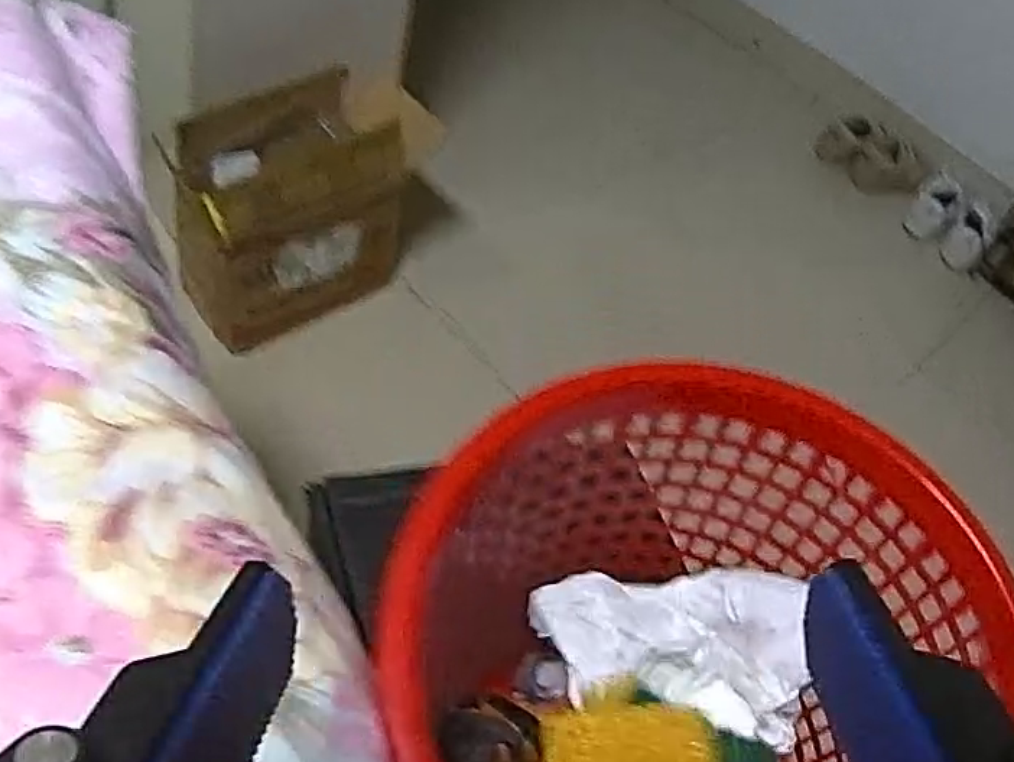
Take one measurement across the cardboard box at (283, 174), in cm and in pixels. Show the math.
True size ≈ 29.5 cm
Endpoints: (256, 94), (329, 310)
Size in the image = √((329 - 256)² + (310 - 94)²) = 228 px
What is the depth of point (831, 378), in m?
1.298
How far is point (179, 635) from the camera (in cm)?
17.6
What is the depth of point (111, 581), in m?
0.181
